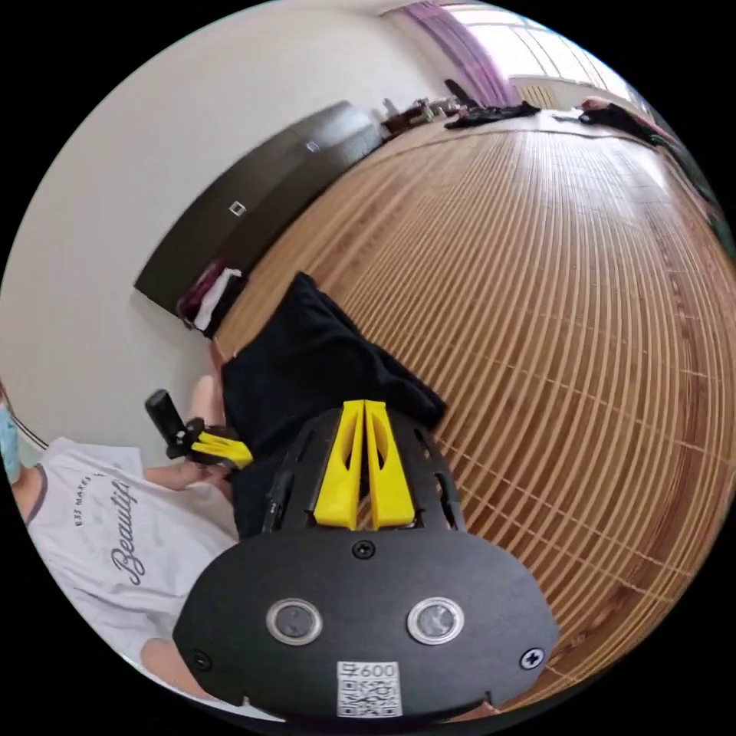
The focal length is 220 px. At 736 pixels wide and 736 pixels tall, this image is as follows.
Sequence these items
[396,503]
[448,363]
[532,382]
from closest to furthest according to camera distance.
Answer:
[396,503]
[532,382]
[448,363]

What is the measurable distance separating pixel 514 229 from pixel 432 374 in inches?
12.19

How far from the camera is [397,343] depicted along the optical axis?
1.080 feet

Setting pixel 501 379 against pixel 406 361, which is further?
pixel 406 361

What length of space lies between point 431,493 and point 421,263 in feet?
1.324

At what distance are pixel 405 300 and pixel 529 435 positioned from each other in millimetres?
277

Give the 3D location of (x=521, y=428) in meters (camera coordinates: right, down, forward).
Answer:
(0.163, 0.054, 0.186)

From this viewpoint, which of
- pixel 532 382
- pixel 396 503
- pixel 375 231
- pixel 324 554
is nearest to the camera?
pixel 324 554

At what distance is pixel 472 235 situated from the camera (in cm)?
32.2

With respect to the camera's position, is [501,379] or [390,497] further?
[501,379]

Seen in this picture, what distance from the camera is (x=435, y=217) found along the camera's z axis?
403 mm

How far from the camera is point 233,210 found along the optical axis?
1.120 m

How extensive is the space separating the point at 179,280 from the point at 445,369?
1751 millimetres

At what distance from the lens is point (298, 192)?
132.9cm

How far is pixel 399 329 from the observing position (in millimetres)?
338

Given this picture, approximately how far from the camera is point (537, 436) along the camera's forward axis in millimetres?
173

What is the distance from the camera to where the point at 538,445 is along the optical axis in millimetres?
169

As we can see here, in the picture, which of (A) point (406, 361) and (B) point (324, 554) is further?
(A) point (406, 361)

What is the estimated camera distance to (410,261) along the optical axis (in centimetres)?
38.8

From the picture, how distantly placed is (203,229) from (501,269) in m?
1.790

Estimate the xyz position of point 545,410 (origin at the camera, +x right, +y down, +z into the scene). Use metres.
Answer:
(0.188, 0.035, 0.177)

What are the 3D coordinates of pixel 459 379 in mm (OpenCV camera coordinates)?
(116, 4, 250)

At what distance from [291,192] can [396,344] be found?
1.837 m
